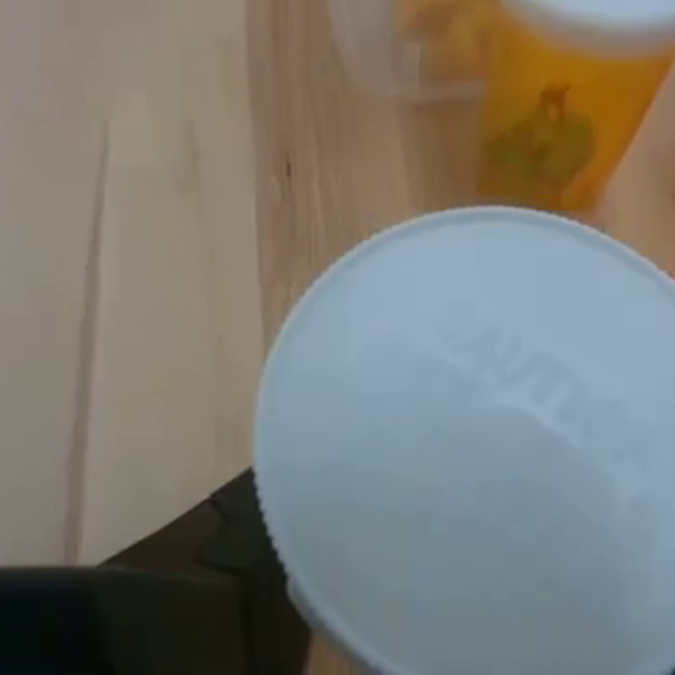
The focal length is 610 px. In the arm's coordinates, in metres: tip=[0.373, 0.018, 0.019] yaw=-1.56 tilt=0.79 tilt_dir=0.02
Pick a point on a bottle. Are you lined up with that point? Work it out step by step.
Bottle: at (584, 53)
Spot straight below the gripper: (446, 443)
Error right in the picture ≈ 0.026 m
Error up in the picture ≈ 0.069 m
Picture right, in the arm's axes = (cos(yaw), sin(yaw)) = (cos(-1.56), sin(-1.56)) = (0.011, -1.000)
Picture up, in the arm's axes = (-sin(yaw), cos(yaw)) = (1.000, 0.011)
Move = error right * picture right + error up * picture up = 0.026 * (0.011, -1.000) + 0.069 * (1.000, 0.011) = (0.069, -0.025) m
New position = tip + move = (0.373, 0.018) + (0.069, -0.025) = (0.442, -0.007) m
Length of the move = sqrt(0.069^2 + (-0.025)^2) = 0.073 m
Lined up (within 0.02 m)? 0.073 >= 0.02, so no
